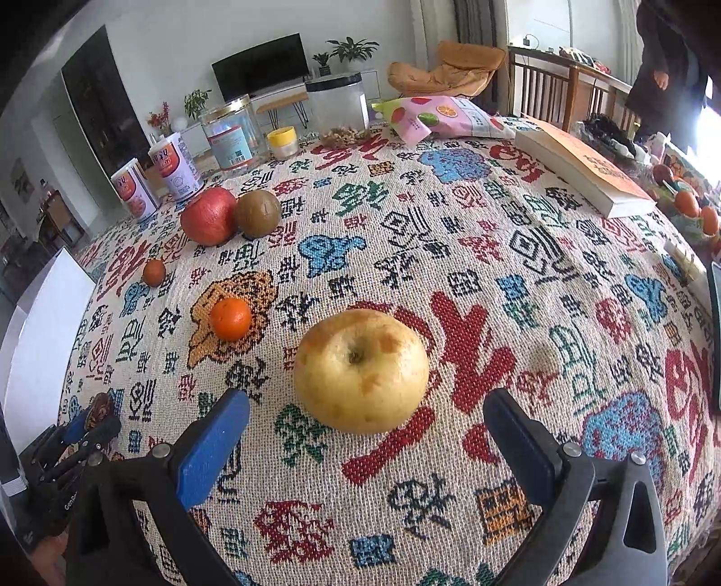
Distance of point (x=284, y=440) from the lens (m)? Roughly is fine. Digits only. 0.15
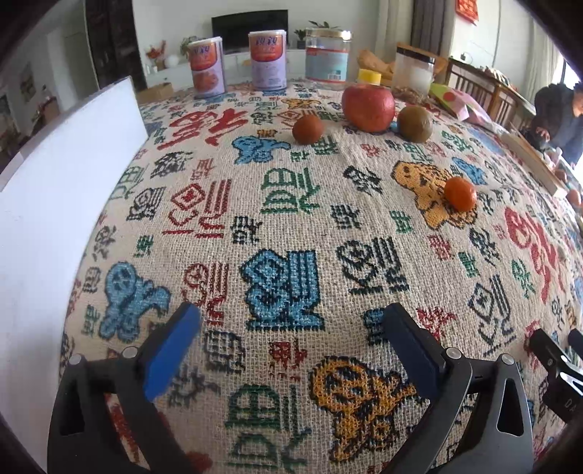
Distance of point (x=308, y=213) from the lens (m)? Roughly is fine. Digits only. 0.15
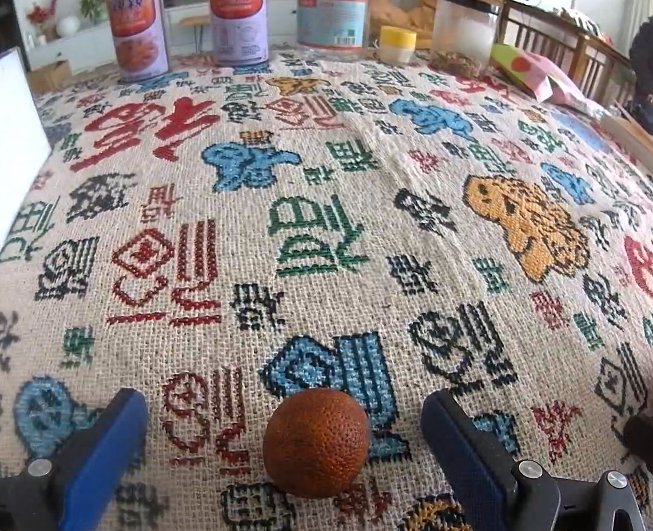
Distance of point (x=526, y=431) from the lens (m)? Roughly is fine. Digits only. 0.11
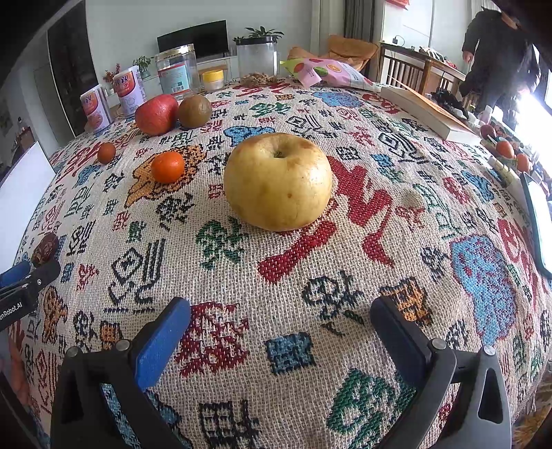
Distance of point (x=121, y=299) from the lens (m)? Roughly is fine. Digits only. 0.11
